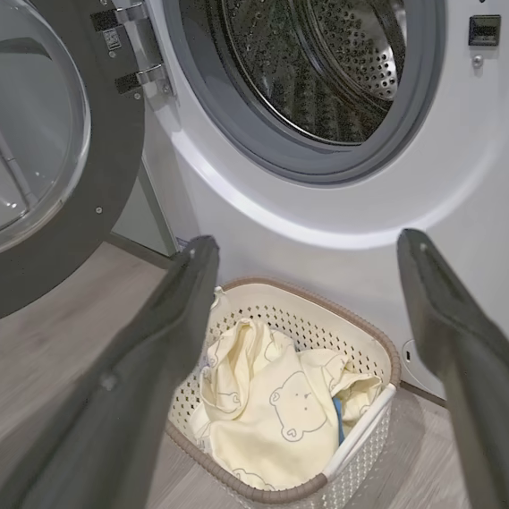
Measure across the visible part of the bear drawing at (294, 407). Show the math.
Actual span ≈ 5.8 cm
Edge pixels: (282, 384), (307, 431)
Apparent span = sqrt((307 - 282)^2 + (431 - 384)^2) = 53 px
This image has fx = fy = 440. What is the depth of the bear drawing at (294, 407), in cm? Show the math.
Depth = focal length * actual span / apparent span = 440 * 5.8 / 53 = 48.2 cm
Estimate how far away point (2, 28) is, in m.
0.420
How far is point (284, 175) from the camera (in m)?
0.538
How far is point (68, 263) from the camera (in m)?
0.514
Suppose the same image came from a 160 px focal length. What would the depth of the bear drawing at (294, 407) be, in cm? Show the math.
Depth = focal length * actual span / apparent span = 160 * 5.8 / 53 = 17.5 cm
